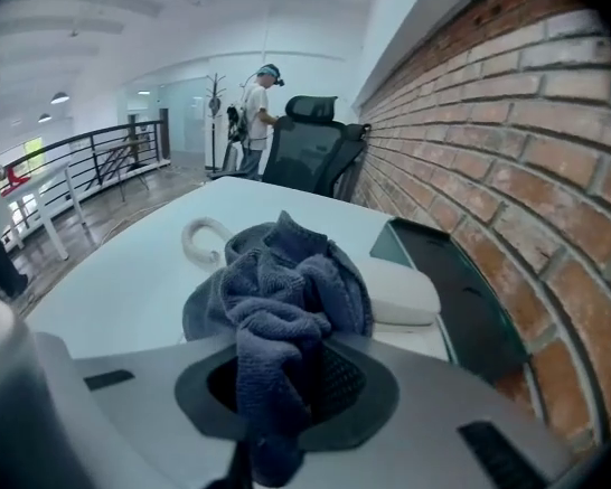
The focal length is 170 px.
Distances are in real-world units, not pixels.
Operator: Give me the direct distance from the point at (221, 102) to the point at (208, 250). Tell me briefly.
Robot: Estimated: 3.381 m.
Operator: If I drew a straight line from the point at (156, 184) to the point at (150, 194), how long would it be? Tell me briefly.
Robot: 0.443 m or so.
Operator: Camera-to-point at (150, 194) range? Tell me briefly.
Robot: Maybe 1.831 m.
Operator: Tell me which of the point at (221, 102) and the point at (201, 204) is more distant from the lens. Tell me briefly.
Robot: The point at (221, 102) lies farther out.
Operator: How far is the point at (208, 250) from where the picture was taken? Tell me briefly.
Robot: 0.226 m.
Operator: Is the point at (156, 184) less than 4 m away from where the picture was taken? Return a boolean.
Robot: true
